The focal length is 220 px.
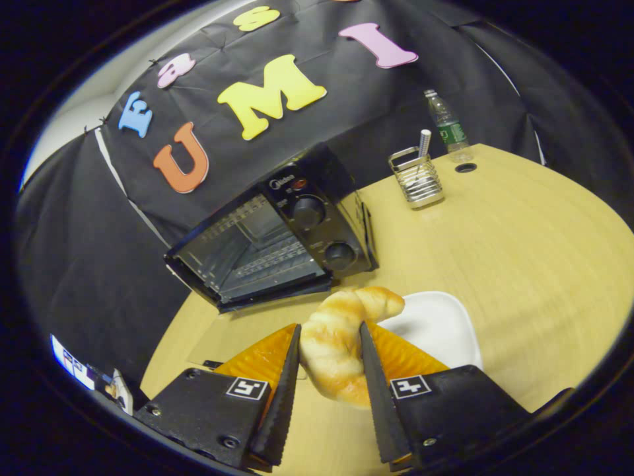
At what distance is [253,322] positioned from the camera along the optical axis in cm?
33.4

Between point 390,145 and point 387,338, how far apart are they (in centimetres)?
66.1

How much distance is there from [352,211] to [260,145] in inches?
22.22

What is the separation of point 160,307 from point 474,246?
3.909 ft

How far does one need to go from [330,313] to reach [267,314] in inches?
9.46

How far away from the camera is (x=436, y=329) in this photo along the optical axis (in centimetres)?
15.8

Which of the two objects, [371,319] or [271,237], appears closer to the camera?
[371,319]

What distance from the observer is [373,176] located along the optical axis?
2.176 feet

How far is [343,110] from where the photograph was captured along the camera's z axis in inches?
22.04

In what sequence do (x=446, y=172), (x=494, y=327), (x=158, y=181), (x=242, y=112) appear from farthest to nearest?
1. (x=158, y=181)
2. (x=242, y=112)
3. (x=446, y=172)
4. (x=494, y=327)

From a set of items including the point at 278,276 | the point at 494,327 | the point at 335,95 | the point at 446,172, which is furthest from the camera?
the point at 335,95

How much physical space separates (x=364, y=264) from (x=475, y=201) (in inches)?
9.11

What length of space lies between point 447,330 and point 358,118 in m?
0.672

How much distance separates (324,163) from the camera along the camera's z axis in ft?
0.940

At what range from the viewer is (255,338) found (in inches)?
11.63

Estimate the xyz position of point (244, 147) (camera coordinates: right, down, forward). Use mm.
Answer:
(-270, -379, 684)

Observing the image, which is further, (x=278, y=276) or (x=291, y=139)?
(x=291, y=139)

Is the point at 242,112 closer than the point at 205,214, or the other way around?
the point at 242,112

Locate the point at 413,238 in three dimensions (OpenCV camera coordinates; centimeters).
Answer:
(15.0, 0.0, 30.6)

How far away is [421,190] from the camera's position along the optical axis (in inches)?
13.43

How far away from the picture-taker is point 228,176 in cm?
75.2

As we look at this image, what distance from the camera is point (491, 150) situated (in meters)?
0.373

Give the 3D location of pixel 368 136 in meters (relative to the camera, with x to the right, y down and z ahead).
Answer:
(0.160, -0.369, 0.593)
